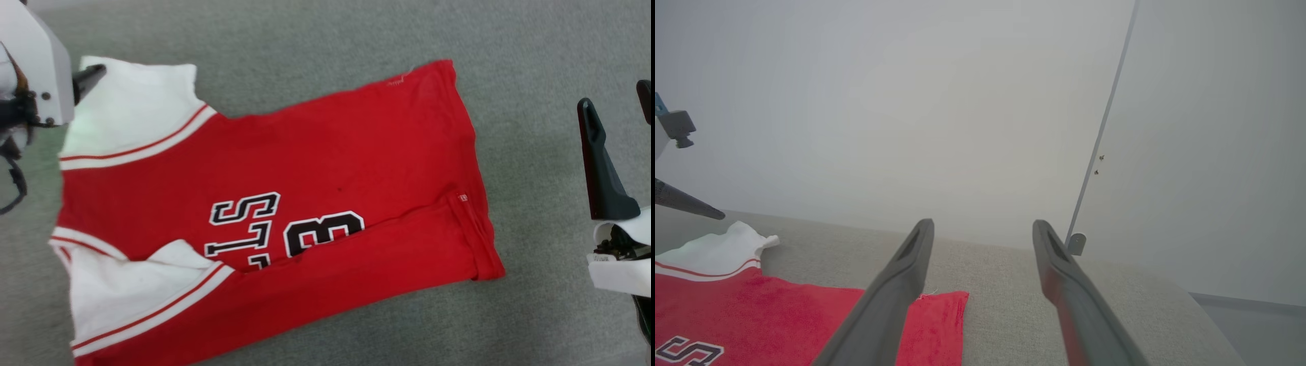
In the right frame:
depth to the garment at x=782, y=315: 26 centimeters
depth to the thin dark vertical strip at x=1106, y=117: 52 centimeters
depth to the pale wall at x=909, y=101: 52 centimeters
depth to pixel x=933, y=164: 58 centimeters
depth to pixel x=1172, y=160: 59 centimeters
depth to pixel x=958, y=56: 47 centimeters
